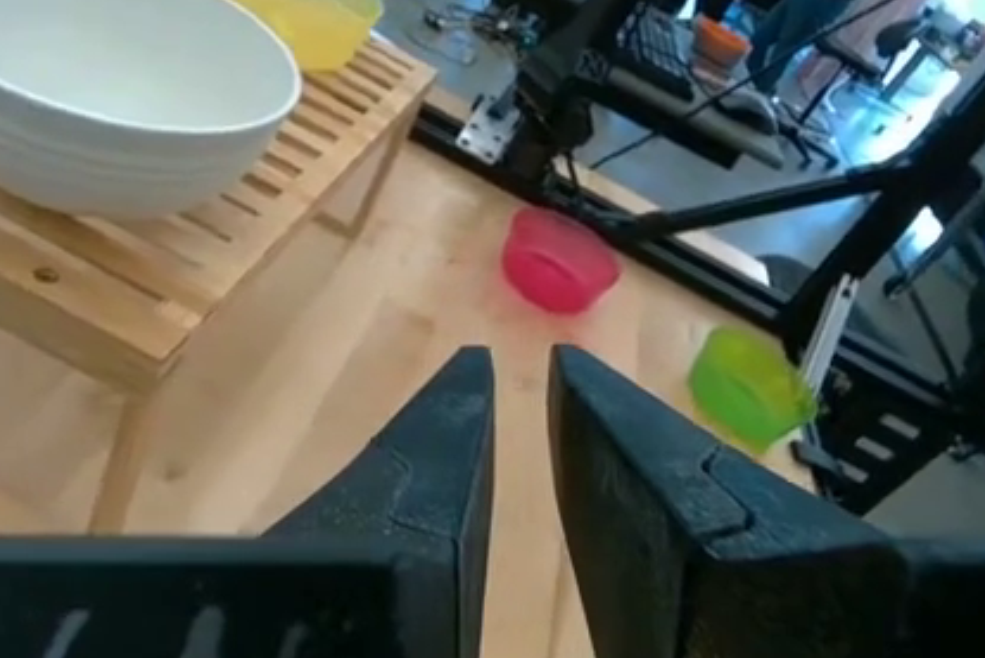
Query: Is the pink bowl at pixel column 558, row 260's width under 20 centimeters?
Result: Yes
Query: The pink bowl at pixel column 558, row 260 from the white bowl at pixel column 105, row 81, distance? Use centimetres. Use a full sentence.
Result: A straight line from the pink bowl at pixel column 558, row 260 to the white bowl at pixel column 105, row 81 would be 48.0 centimeters long.
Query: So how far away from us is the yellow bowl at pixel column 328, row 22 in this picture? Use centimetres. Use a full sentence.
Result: The camera's distance to the yellow bowl at pixel column 328, row 22 comes out to 50.1 centimeters.
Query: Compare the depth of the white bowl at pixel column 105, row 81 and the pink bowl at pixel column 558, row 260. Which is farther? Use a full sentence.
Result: Out of the white bowl at pixel column 105, row 81 and the pink bowl at pixel column 558, row 260, the one further from the camera is the pink bowl.
